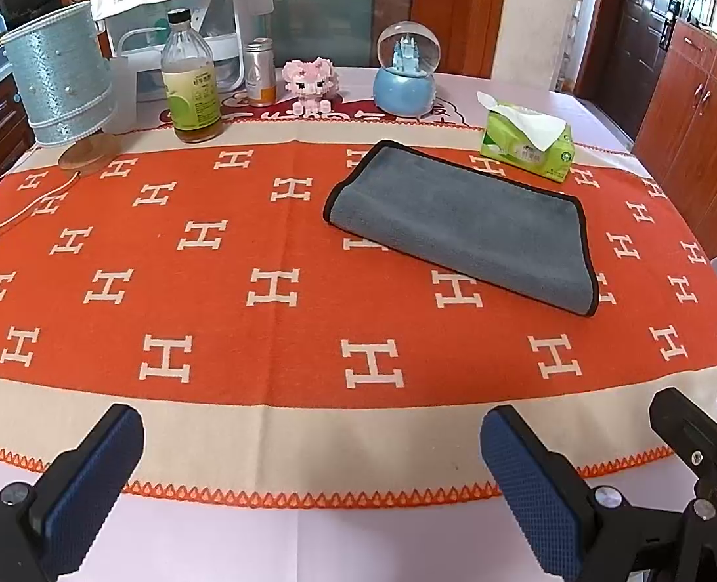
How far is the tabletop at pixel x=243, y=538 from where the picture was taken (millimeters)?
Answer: 231 mm.
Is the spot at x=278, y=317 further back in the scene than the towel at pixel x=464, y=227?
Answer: No.
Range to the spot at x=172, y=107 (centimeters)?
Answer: 47.9 cm.
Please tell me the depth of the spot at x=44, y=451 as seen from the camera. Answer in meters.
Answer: 0.241 m.
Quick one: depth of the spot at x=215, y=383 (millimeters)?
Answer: 303 mm.
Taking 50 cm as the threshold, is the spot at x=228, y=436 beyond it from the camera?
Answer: No.
